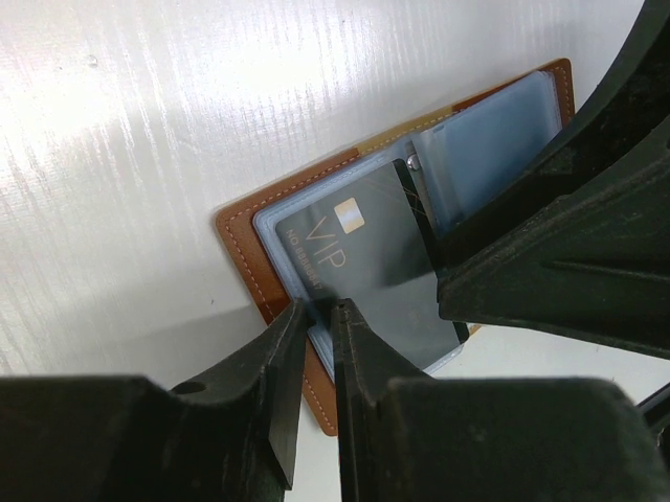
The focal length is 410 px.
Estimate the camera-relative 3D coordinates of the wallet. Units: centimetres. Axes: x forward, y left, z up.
(16.3, -5.9, 4.8)
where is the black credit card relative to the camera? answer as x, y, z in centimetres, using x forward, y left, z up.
(15.5, -0.8, 0.4)
